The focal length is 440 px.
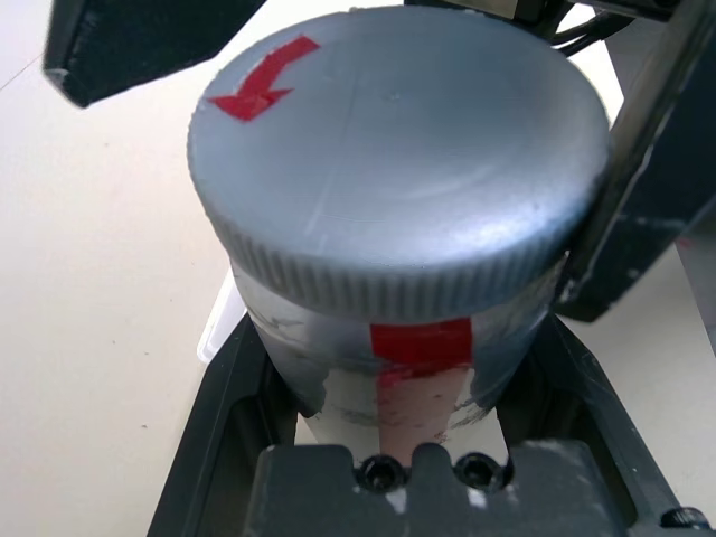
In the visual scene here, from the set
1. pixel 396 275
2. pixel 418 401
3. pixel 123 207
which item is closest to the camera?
pixel 396 275

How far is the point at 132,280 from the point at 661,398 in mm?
320

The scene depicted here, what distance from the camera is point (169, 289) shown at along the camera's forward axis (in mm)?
282

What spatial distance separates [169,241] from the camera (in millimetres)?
307

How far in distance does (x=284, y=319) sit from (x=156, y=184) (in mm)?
327

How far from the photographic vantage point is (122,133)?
0.39m

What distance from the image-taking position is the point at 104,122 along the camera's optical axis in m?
0.40

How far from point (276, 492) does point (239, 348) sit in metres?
0.04

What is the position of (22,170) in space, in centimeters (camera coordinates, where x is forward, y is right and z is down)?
(35.7, -27.5, -8.2)

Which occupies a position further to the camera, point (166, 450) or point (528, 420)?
point (166, 450)

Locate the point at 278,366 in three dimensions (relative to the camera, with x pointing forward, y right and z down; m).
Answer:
(0.087, -0.016, 0.019)

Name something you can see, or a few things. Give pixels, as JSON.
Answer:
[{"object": "red band", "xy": [421, 341]}]

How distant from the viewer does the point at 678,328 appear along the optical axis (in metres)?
0.26

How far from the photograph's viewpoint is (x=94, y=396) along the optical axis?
238 millimetres

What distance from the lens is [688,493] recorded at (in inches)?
8.12

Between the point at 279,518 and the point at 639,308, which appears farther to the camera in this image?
the point at 639,308

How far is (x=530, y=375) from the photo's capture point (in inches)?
3.51

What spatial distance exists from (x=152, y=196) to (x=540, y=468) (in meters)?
0.34
